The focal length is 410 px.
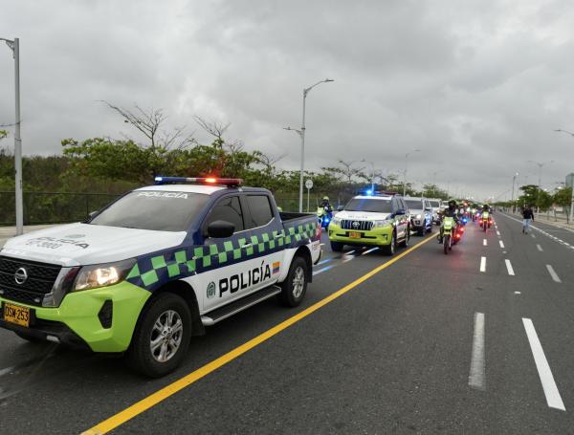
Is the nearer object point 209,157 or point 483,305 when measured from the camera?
point 483,305

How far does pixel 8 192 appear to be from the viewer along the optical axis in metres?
18.2

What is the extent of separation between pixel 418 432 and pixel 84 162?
87.3 feet

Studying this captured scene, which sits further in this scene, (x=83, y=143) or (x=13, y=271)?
(x=83, y=143)

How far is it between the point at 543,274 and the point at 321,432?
9606 millimetres

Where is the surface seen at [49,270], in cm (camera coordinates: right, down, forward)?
(-204, 45, 355)

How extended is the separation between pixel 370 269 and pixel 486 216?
17.7 m

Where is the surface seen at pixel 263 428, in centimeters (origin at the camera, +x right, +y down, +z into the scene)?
(-18, 163, 320)

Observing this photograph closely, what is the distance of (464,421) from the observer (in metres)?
3.39

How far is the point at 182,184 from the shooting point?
5.88 m

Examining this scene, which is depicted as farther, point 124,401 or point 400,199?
point 400,199

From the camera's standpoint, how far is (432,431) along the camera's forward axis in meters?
3.23

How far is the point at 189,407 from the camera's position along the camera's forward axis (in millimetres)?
3467

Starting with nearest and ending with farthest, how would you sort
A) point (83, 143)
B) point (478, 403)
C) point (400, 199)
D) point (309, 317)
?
point (478, 403), point (309, 317), point (400, 199), point (83, 143)

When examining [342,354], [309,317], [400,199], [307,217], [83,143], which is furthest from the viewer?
[83,143]

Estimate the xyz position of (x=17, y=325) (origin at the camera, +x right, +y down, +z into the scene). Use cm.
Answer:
(-240, 96, 369)

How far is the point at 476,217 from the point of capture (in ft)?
137

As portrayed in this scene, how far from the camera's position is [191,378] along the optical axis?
13.1ft

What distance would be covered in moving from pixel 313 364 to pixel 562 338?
11.6ft

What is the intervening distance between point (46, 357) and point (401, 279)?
693cm

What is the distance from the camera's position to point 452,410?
3.54 m

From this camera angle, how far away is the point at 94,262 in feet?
11.5

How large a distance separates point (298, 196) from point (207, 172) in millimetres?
21223
